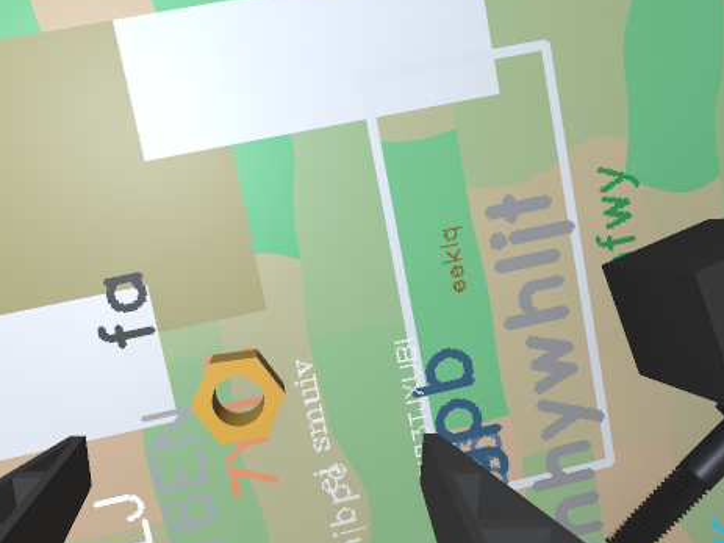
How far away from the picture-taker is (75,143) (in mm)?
168

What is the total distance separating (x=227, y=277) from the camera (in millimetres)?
179

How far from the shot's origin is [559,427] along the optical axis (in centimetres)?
20.3

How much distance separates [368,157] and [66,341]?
116 mm

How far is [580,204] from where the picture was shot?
0.200m

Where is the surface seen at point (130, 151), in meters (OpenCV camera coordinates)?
(-0.074, -0.038, 0.172)

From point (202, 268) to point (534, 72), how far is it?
0.129m

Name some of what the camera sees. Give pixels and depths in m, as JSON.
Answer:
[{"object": "bolt", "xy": [702, 473], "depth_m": 0.198}, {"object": "nut", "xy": [229, 420], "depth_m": 0.173}, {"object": "cube", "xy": [721, 307], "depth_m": 0.163}]

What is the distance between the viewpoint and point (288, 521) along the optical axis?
0.188 m

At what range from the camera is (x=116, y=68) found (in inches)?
6.67

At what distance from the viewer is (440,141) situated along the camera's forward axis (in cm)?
19.0

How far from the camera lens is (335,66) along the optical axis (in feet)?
0.596

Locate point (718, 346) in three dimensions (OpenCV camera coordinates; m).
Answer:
(0.099, 0.021, 0.164)

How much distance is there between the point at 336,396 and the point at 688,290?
110mm
